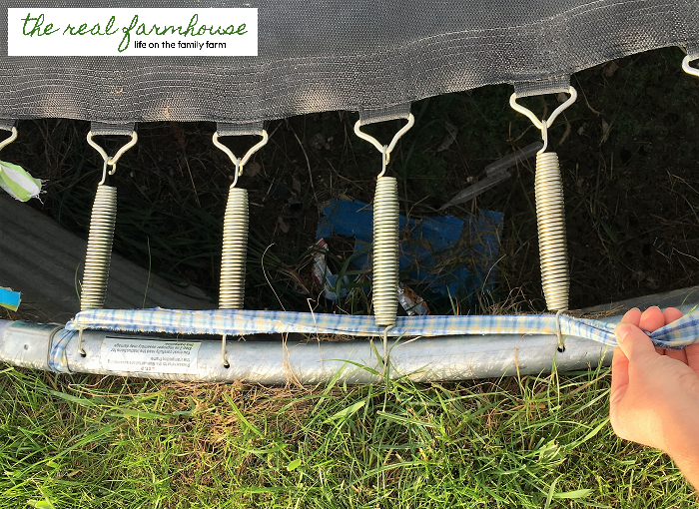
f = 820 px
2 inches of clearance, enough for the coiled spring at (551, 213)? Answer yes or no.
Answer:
Yes
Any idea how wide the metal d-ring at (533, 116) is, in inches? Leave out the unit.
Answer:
2
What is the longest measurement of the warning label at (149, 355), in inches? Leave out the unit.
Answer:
3
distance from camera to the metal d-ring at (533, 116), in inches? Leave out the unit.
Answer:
28
